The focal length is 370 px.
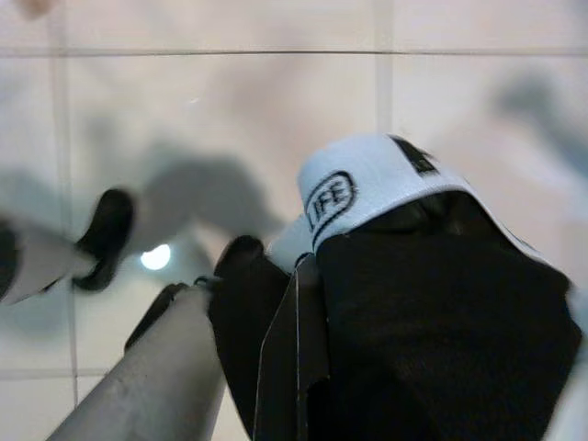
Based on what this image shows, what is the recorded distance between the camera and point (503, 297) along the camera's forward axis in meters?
0.084

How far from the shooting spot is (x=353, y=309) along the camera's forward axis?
78 mm

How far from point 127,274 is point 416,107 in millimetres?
599

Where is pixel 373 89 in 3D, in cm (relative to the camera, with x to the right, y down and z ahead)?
(13.8, -21.6, 64.2)

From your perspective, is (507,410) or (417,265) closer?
(507,410)

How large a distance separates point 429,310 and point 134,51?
68.8 centimetres

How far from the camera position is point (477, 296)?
0.085 m

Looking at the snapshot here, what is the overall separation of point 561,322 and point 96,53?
2.463ft

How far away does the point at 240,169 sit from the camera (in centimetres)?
65.3

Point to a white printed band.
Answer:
[367, 187]

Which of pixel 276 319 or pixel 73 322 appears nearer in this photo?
pixel 276 319

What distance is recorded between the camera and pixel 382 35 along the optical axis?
25.03 inches

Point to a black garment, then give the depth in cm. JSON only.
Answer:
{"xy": [440, 312], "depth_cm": 8.2}

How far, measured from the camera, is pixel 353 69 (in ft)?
2.107

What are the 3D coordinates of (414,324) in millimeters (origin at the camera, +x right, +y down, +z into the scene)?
(26, 23, 79)

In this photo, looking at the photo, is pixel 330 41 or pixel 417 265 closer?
pixel 417 265

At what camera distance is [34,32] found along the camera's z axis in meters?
0.658

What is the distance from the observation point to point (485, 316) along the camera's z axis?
8.1 cm
